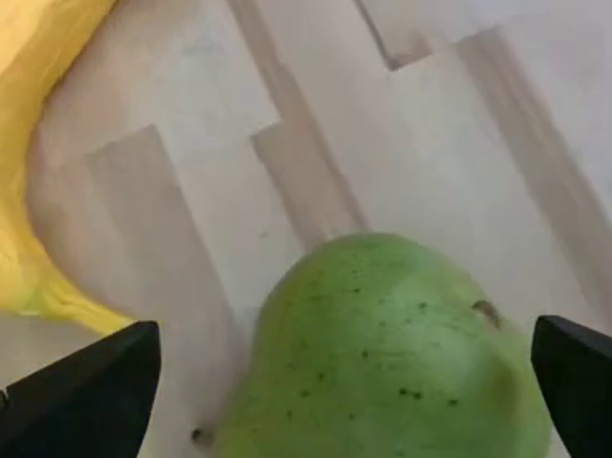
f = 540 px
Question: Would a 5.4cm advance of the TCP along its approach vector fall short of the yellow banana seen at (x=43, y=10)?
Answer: Yes

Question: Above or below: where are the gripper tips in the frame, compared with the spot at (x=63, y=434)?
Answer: Above

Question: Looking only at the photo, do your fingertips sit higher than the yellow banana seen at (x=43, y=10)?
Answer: No

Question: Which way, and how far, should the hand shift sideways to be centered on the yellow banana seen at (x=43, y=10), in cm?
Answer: 9.9cm to the left

